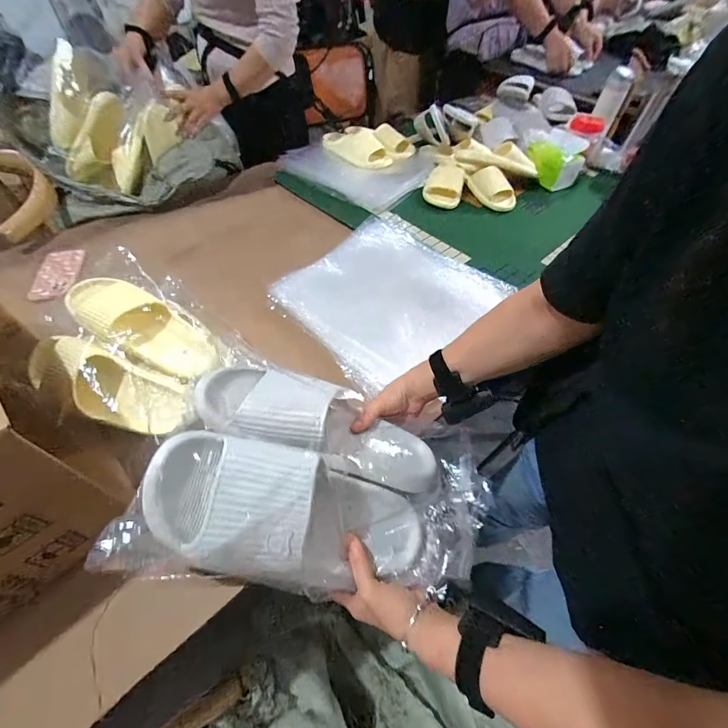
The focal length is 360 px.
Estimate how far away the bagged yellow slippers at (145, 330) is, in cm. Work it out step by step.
Endpoints: (62, 250), (256, 364)
Real size ≈ 36.2 cm
Size in pixels = √((256 - 62)² + (364 - 250)²) = 225 px
Depth = focal length · real size / size in pixels = 360 · 36.2 / 225 = 57.9 cm
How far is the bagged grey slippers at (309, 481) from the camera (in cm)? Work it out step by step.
Endpoints: (109, 523), (472, 566)
Real size ≈ 39.9 cm
Size in pixels = √((472 - 109)² + (566 - 523)²) = 366 px
Depth = focal length · real size / size in pixels = 360 · 39.9 / 366 = 39.2 cm
